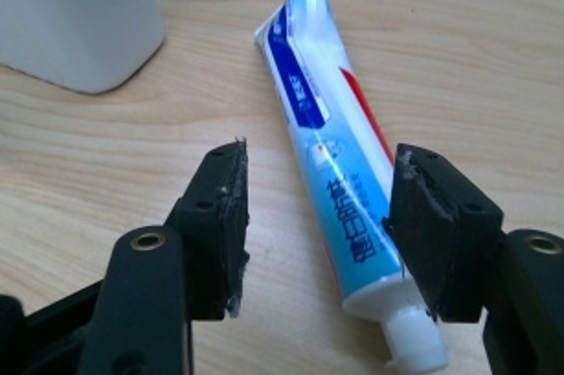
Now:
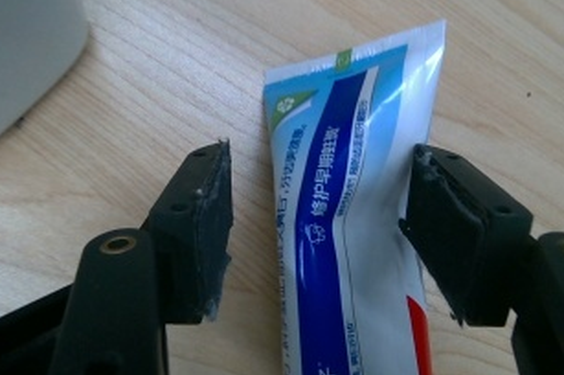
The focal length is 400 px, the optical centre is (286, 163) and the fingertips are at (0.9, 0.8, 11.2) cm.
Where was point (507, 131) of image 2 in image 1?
[404, 27]
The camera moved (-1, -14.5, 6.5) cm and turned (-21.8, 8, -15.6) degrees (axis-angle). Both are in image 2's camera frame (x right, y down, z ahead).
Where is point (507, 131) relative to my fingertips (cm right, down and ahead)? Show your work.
Same point in image 1: (404, 27)
Lens distortion: small
With the camera's turn undone = (404, 27) rotated by (21.8, -8, 15.6) degrees = (424, -126)
Parallax in y = -126 − 131 = -257 px
Pixels from centre = -126 − 163 = -289 px
Depth = (focal length × move down − pixels from centre × move ahead) / parallax = (400 × (-14.5) − (-289) × 6.5) / (-257) = (-5800 − (-1878.5)) / (-257) = -3921.5 / (-257) = 15.3 cm
Right of the camera = (x − centre x) × depth / focal length = (507 − 286) × 15.3 / 400 = 8.5 cm
Down from the camera = (y − centre y) × depth / focal length = (131 − 163) × 15.3 / 400 = -1.2 cm
From the fingertips = (right, down, depth) − fingertips = (8.5, -1.2, 15.3) − (0.9, 0.8, 11.2) = (7.6, -2.0, 4.1) cm
Would the fingertips close on that exact spot? no
